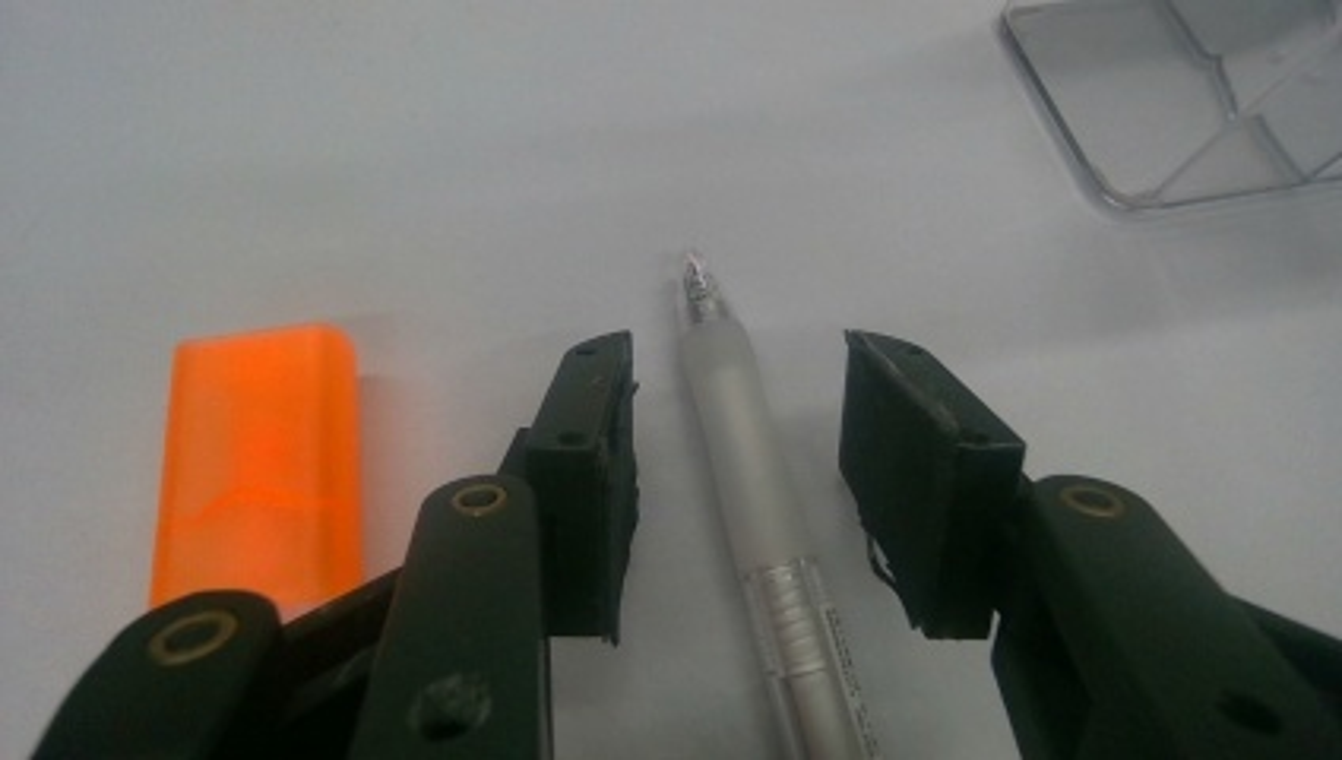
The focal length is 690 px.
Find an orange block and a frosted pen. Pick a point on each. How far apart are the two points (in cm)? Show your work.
Orange block: pixel (264, 460), depth ~ 9.2 cm
Frosted pen: pixel (754, 489), depth ~ 10.4 cm
Offset across the image ~ 6.8 cm
Depth offset = 10.4 - 9.2 = 1.2 cm
Distance = sqrt(offset across the image**2 + depth offset**2) = sqrt(6.8**2 + 1.2**2) = 6.9 cm
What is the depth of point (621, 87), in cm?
14.4
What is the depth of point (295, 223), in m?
0.127
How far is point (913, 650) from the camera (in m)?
0.101
